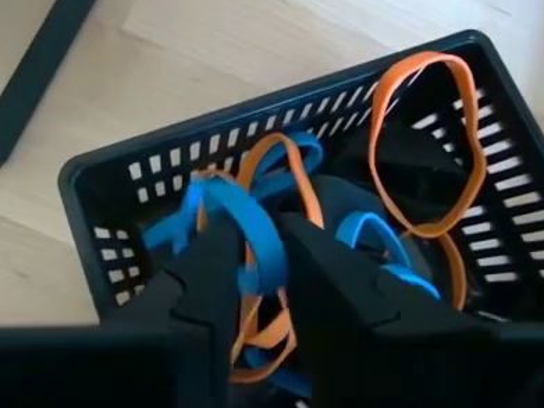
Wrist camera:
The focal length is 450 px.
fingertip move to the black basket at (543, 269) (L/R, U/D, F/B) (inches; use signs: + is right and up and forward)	[+4, -2, +2]
